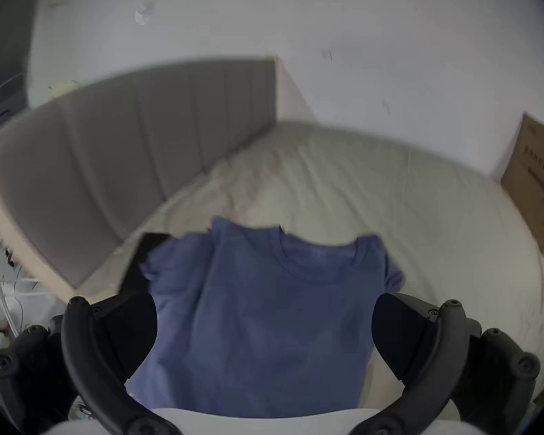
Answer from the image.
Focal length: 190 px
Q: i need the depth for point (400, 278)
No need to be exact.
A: It's roughly 292 millimeters from the lens.
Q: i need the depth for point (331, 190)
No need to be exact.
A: It's roughly 478 millimeters from the lens.
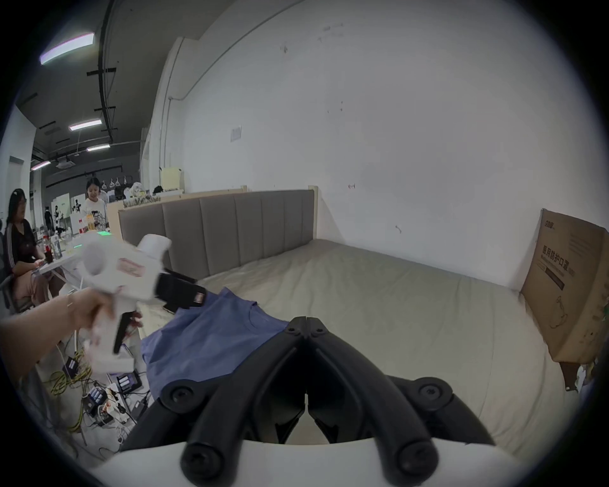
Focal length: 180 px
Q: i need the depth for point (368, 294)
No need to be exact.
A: It's roughly 643 millimeters from the lens.
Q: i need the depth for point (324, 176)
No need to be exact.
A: It's roughly 1209 millimeters from the lens.
